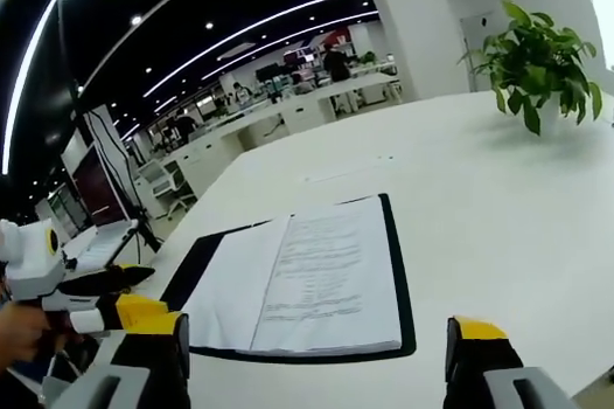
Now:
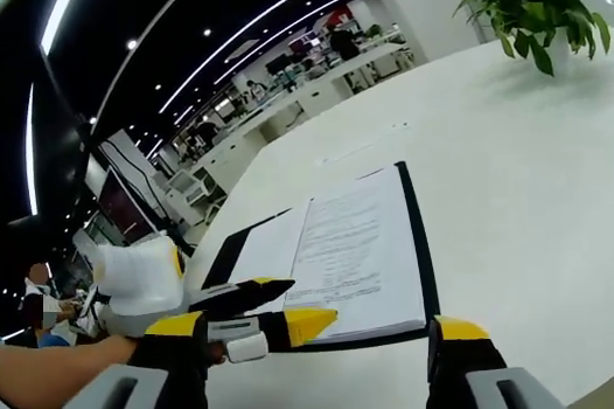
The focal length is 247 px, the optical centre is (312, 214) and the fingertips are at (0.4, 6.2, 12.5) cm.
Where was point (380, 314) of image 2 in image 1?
[358, 333]
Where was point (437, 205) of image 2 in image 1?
[416, 239]
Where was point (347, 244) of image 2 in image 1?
[327, 265]
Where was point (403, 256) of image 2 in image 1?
[382, 282]
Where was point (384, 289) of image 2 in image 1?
[363, 311]
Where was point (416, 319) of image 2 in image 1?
[393, 340]
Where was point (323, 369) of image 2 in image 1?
[302, 381]
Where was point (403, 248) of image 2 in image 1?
[382, 275]
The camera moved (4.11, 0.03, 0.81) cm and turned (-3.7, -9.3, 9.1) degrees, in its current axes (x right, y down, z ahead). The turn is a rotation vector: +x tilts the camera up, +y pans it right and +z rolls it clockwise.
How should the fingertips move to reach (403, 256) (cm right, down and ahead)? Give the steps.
In image 1: (382, 282)
Lens distortion: small
Corrected for the turn = (382, 282) rotated by (3.7, 9.3, -9.1) degrees = (436, 253)
Parallax in x = 436 - 403 = 33 px
Pixels from centre = 436 - 312 = 124 px
Depth = (focal length * move right - pixels from centre * move ahead) / parallax = (247 * 4.11 - 124 * 0.81) / 33 = (1015.17 - 100.44) / 33 = 914.73 / 33 = 27.7 cm
Right of the camera: about 10.7 cm
Down from the camera: about 5.1 cm
Offset = (right, down, depth) - fingertips = (10.7, 5.1, 27.7) - (0.4, 6.2, 12.5) = (10.3, -1.1, 15.2) cm
Would the fingertips close on that exact spot? no
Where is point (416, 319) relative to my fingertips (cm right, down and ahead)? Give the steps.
In image 1: (393, 340)
Lens distortion: too large to triangulate
Depth by eye: about 20.3 cm
Right of the camera: about 9.7 cm
Down from the camera: about 9.9 cm
Offset = (right, down, depth) - fingertips = (9.7, 9.9, 20.3) - (0.4, 6.2, 12.5) = (9.3, 3.7, 7.8) cm
Would the fingertips close on that exact spot? no
